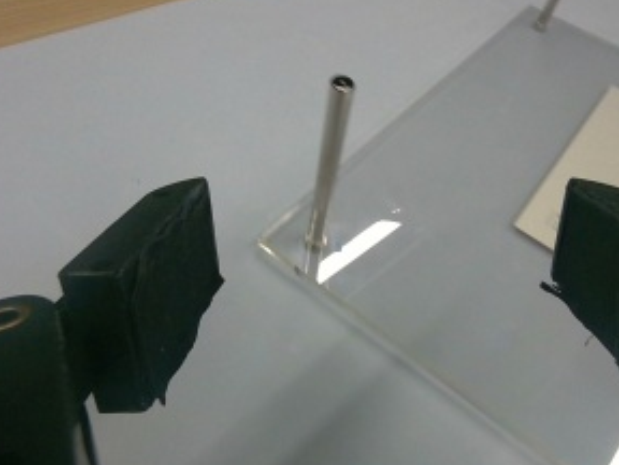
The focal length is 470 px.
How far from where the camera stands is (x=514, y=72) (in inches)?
9.77

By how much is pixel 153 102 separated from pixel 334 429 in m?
0.15

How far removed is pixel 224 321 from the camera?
146 millimetres

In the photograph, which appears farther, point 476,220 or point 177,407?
point 476,220

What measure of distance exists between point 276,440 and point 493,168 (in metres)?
0.14

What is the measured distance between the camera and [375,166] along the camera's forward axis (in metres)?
0.19

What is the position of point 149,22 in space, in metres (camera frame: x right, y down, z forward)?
(-0.080, -0.106, 0.244)

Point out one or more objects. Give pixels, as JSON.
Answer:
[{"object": "upright thin metal post", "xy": [327, 166]}]

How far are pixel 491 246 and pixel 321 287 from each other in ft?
0.22

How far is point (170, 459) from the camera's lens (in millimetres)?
122

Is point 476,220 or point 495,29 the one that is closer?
point 476,220

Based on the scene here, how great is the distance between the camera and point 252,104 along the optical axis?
211mm

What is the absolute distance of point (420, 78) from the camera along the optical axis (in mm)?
235

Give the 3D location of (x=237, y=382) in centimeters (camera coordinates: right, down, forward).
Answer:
(-2.0, 4.2, 13.5)

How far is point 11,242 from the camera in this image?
159mm

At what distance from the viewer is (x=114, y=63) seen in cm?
22.0

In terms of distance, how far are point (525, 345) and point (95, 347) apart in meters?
0.13

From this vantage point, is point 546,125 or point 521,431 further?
point 546,125
